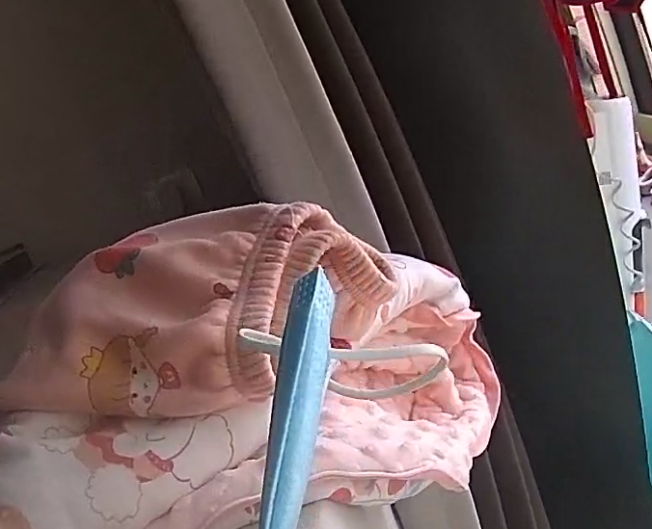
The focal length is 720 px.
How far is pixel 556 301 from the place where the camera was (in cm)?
83.8

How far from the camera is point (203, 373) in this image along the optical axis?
342 mm

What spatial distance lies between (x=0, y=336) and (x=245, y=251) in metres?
0.626

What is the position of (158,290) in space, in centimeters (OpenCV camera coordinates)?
(-8.7, 1.2, 37.1)

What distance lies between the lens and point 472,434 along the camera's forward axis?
48.1 cm

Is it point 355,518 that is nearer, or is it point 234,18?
point 355,518

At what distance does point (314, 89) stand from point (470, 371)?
0.269 meters

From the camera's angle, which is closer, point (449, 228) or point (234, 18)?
point (234, 18)

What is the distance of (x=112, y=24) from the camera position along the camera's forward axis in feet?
3.289

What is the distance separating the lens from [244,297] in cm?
35.6

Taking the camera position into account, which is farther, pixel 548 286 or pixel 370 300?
pixel 548 286

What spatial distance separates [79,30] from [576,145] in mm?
710

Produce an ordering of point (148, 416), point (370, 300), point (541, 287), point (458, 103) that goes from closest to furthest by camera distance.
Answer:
point (148, 416)
point (370, 300)
point (458, 103)
point (541, 287)

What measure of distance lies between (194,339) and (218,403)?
34 millimetres

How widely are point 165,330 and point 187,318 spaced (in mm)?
15

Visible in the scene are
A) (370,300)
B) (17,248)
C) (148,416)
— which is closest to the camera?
(148,416)

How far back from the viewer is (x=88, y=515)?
30.2 cm

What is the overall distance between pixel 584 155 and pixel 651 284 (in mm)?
1299

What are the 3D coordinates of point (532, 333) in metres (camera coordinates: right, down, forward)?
(0.248, 0.076, 0.838)

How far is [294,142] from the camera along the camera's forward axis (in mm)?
623

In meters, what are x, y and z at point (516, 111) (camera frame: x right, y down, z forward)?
(0.210, -0.175, 0.770)

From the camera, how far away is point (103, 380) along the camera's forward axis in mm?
346

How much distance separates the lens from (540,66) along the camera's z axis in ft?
2.540
